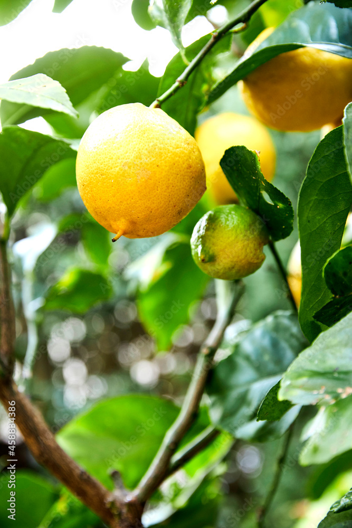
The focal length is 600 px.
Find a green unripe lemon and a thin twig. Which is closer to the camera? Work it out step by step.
Green unripe lemon: pixel (229, 242), depth ≈ 27.8 cm
Thin twig: pixel (188, 403), depth ≈ 39.4 cm
Depths: 27.8 < 39.4
Answer: green unripe lemon
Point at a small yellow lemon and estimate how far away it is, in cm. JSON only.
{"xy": [138, 171], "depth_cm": 26.0}
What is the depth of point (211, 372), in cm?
39.6
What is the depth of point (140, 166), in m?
0.26
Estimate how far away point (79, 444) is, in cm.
45.4
